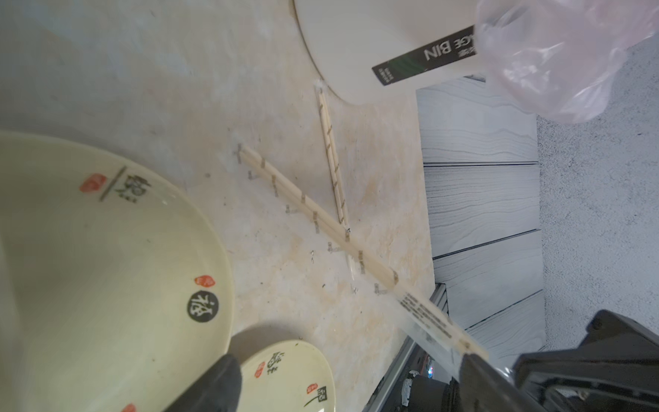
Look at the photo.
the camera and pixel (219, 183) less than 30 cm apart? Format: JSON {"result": true}
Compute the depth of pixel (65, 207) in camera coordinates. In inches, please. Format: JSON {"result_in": 4.5}
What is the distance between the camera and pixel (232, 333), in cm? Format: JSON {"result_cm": 17.4}
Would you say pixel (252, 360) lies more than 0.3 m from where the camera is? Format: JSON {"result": false}
